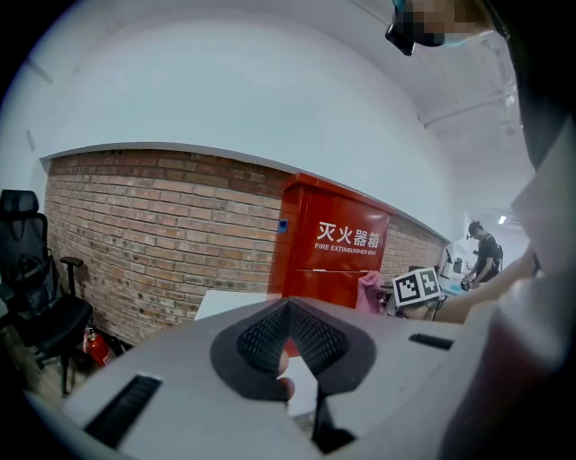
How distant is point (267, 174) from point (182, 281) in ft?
2.445

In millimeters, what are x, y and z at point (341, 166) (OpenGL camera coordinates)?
(293, 341, -659)

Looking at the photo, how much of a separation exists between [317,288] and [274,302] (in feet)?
0.874

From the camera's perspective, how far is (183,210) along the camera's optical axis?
586 mm

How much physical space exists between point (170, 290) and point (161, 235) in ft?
1.013

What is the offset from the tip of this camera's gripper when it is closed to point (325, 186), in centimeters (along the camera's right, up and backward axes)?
(8.3, 15.7, -19.6)

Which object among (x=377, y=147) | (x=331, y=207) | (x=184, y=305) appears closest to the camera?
(x=331, y=207)

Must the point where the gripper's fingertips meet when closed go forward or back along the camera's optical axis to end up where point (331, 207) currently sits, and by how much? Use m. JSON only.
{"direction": "forward", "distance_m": 0.214}

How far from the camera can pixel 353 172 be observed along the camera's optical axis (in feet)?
2.248

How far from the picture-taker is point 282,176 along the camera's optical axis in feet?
2.368

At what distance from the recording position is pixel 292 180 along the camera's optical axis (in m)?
0.317

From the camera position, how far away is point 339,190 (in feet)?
1.042

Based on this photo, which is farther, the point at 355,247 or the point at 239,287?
the point at 239,287

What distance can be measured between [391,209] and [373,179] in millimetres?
483

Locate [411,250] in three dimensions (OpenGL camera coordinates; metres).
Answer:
(1.413, -0.227, -1.211)

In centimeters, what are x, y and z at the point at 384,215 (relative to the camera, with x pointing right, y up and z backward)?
(31.2, 4.8, -37.8)

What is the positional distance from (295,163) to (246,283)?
2.192 feet

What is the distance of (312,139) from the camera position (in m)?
0.593

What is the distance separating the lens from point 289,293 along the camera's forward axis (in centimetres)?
31.1

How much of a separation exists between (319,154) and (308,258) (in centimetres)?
54.5

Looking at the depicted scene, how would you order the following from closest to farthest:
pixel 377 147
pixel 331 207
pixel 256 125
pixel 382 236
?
1. pixel 331 207
2. pixel 382 236
3. pixel 256 125
4. pixel 377 147

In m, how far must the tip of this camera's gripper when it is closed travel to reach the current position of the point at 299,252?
0.203

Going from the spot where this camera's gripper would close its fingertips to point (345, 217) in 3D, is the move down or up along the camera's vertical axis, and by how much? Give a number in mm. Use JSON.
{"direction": "up", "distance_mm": 86}

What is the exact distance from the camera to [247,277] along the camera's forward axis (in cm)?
70.9

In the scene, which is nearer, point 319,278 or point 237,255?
point 319,278

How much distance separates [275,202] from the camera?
726mm

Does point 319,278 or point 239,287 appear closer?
point 319,278
